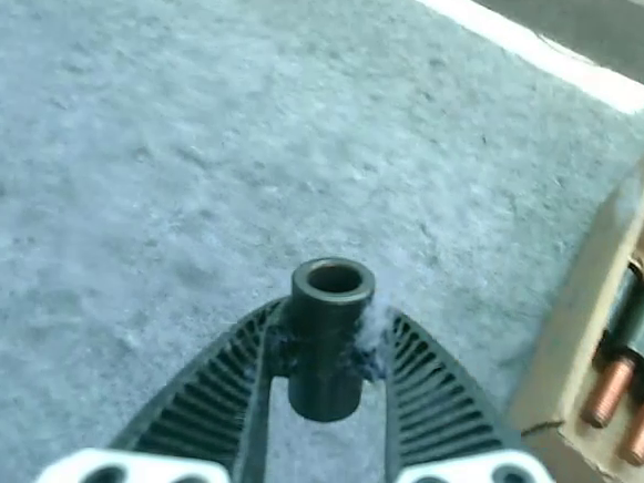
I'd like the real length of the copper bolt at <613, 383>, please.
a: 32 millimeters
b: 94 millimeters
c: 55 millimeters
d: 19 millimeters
a
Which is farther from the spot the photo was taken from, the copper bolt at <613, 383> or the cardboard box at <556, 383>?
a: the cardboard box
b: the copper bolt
b
